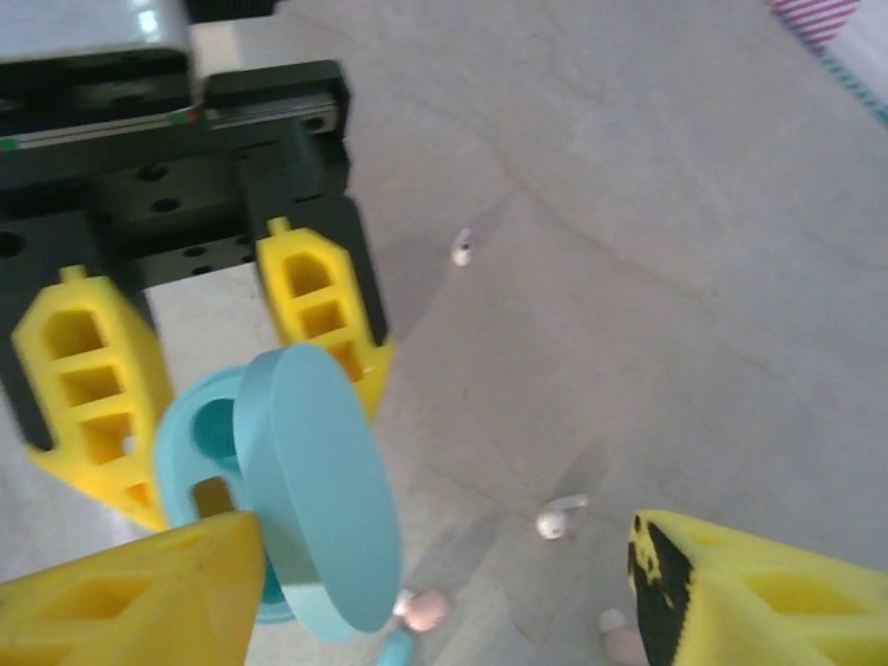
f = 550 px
If the white earbud at pixel [559, 516] and the pinkish earbud at pixel [421, 607] were swept rightward together in the camera's view, which of the pinkish earbud at pixel [421, 607] or the white earbud at pixel [559, 516] would be at the back, liable to be bumped from behind?
A. the pinkish earbud
B. the white earbud
Answer: A
To put a marker next to the white earbud at pixel [559, 516] on the side nearest the pinkish earbud at pixel [421, 607], should it go on the right or left of the white earbud at pixel [559, 516] in the photo?
A. left
B. right
Answer: A
